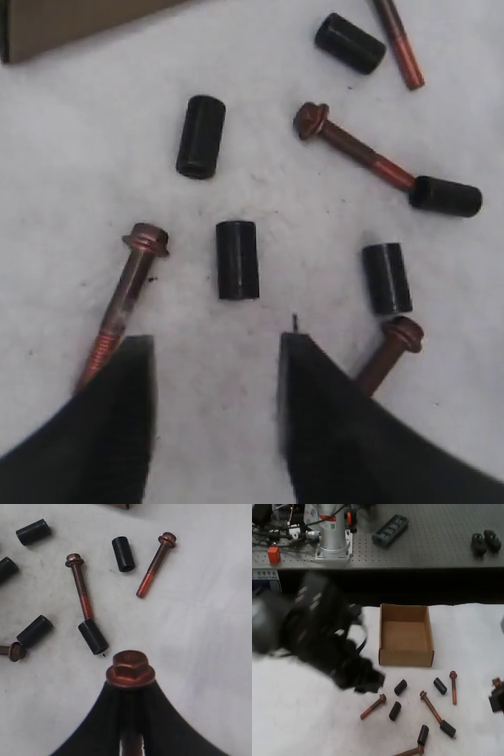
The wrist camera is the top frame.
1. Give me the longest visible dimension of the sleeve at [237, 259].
34 mm
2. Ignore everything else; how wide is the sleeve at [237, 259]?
17 mm
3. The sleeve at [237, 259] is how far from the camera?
219 mm
